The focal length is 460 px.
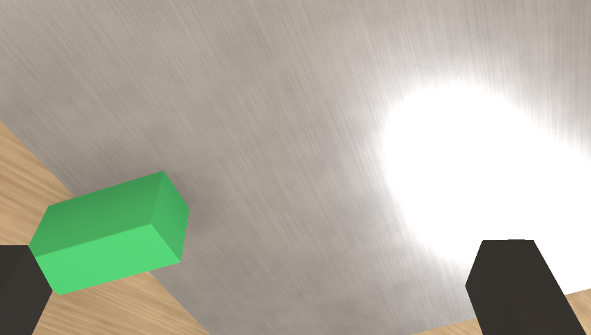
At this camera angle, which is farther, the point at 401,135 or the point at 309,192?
the point at 309,192

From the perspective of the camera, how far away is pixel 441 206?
31.5 cm

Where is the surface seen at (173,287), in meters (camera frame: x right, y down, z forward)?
(-0.094, 0.093, 0.352)

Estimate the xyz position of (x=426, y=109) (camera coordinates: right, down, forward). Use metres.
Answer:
(0.075, -0.033, 0.263)

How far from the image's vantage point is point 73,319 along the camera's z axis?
1.228 feet

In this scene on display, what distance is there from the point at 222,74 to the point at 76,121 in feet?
0.29

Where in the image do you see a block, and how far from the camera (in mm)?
[111, 234], 248 mm

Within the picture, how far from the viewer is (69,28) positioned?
220 mm

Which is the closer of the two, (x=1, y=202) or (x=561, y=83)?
(x=561, y=83)

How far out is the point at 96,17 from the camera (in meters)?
0.22

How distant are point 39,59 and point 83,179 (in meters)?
0.08

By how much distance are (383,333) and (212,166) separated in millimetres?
240

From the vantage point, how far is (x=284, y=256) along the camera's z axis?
0.34 meters

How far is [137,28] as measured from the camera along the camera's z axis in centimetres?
22.2

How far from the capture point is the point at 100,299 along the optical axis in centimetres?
35.9

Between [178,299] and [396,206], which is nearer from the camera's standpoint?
[396,206]

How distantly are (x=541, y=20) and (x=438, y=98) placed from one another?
0.06 meters

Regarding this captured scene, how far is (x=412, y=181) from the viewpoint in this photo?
298 mm
